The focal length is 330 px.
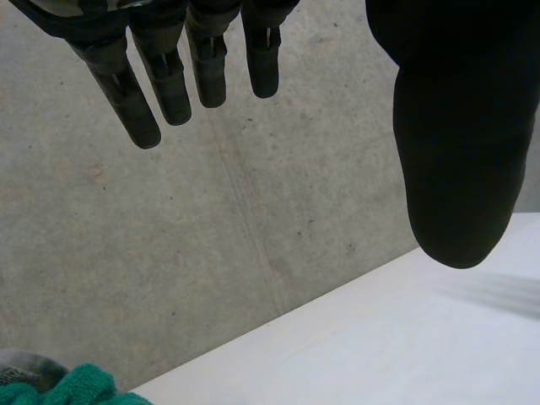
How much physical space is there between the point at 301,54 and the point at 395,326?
0.614m

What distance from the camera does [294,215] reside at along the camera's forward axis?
0.747 metres

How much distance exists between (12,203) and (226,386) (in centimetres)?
48.2

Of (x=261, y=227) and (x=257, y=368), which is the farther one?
(x=261, y=227)

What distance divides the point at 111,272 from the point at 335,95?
2.049ft

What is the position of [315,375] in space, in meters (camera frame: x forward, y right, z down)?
(0.460, 0.063, 0.237)

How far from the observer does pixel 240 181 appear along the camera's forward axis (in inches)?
27.95

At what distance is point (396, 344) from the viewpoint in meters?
0.465

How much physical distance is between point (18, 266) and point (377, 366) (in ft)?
1.991

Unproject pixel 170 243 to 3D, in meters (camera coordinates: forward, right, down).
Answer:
(0.657, -0.200, 0.076)

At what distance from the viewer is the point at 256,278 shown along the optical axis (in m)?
0.712

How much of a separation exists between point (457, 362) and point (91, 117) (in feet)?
2.299

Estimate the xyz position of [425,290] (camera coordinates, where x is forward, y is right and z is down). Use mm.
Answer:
(594, 279, 154)

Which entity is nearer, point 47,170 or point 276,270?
point 47,170

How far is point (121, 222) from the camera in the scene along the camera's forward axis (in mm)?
629

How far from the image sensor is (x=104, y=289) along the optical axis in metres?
0.614

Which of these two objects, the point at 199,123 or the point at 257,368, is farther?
the point at 199,123

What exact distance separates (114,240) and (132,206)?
0.072m

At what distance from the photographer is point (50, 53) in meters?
0.603

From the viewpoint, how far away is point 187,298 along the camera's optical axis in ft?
2.175

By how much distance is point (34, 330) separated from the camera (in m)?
0.576
